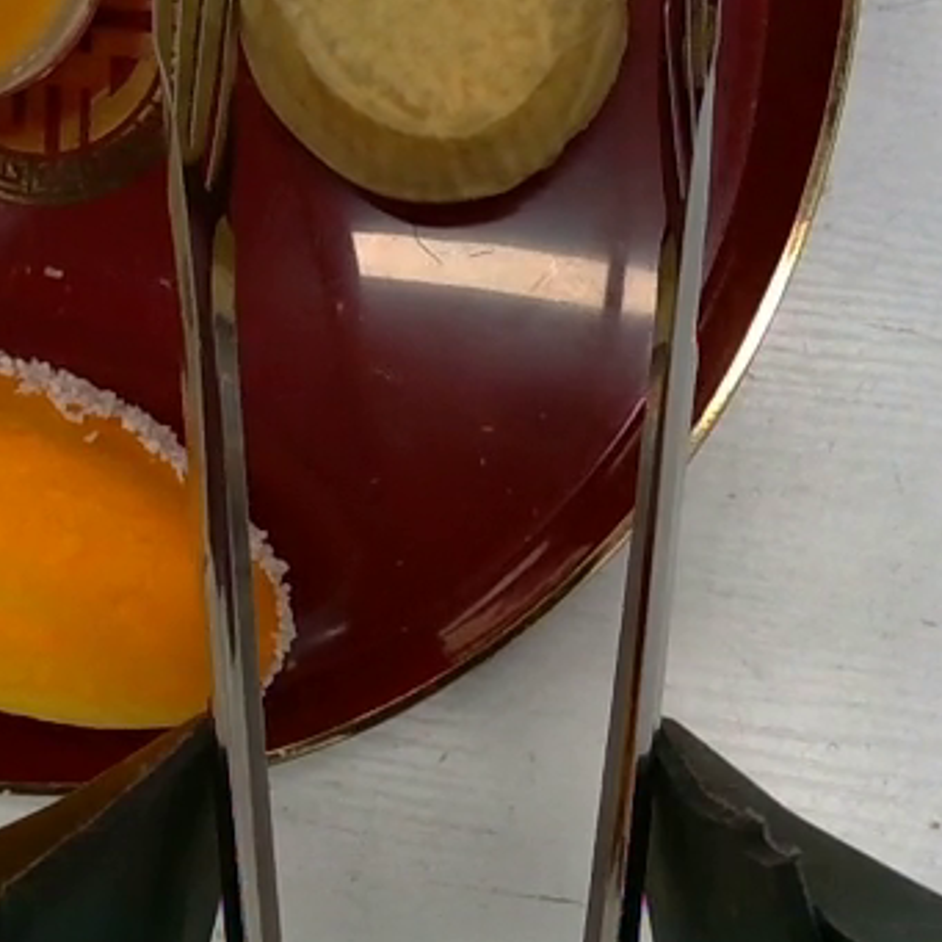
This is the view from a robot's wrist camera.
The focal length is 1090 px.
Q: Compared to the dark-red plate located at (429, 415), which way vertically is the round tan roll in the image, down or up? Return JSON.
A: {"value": "up"}
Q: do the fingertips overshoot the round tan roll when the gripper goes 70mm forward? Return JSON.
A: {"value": false}
